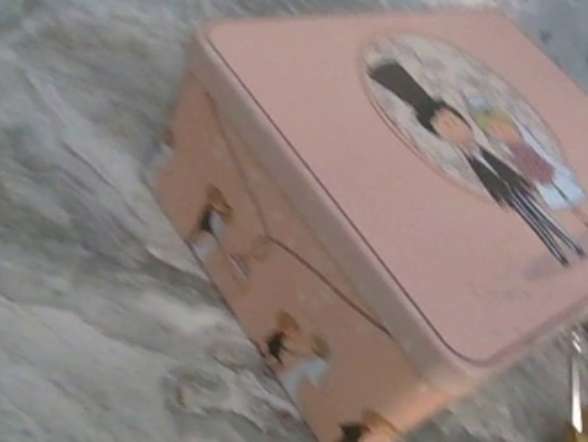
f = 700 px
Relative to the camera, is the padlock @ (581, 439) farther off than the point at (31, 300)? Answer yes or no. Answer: Yes
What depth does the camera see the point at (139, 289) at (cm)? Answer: The depth is 29.4 cm.
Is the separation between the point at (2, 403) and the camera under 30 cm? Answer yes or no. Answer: Yes
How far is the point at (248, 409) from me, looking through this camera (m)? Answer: Somewhere near 0.281 m.
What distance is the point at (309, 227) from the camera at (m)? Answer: Roughly 0.260 m from the viewpoint.
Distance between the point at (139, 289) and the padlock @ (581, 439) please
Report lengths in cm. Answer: I get 21.2 cm.
